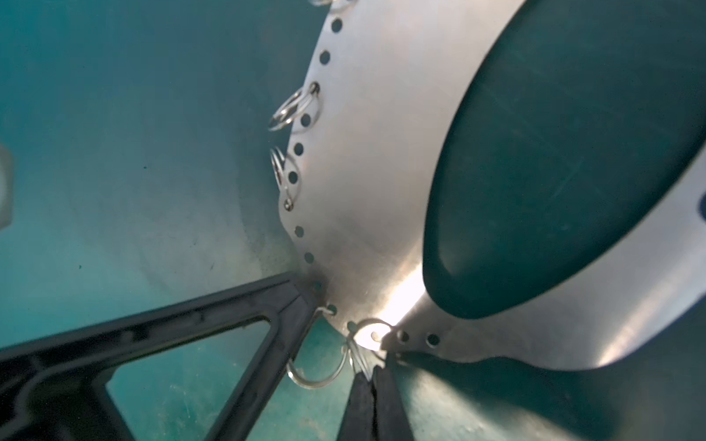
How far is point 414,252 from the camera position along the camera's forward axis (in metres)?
0.098

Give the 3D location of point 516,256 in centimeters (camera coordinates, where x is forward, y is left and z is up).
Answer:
(8.5, -4.8, -1.0)

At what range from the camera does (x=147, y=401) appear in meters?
0.206

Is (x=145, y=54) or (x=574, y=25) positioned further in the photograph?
(x=145, y=54)

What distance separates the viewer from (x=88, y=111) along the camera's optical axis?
0.630 ft

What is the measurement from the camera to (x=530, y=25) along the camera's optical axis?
0.246 ft

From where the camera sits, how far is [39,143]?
0.234m

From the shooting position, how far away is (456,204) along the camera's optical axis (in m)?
0.091

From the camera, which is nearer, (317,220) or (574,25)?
(574,25)

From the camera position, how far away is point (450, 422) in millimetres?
102

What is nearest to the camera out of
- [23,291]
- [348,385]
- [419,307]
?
[419,307]

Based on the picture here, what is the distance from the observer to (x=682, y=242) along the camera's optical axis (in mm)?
66

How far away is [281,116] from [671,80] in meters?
0.116

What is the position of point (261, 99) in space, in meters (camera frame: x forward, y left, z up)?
(0.123, 0.037, 0.047)

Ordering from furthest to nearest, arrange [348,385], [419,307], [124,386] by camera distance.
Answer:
1. [124,386]
2. [348,385]
3. [419,307]

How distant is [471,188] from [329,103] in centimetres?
5.6

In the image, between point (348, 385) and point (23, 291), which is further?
point (23, 291)

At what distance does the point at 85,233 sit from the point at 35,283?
0.373ft

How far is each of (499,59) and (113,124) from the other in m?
0.206

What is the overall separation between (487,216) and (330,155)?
57 mm

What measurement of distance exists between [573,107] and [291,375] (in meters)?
0.136

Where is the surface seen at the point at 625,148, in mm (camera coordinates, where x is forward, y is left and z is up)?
(69, -67, 16)

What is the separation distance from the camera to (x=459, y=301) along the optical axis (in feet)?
0.310
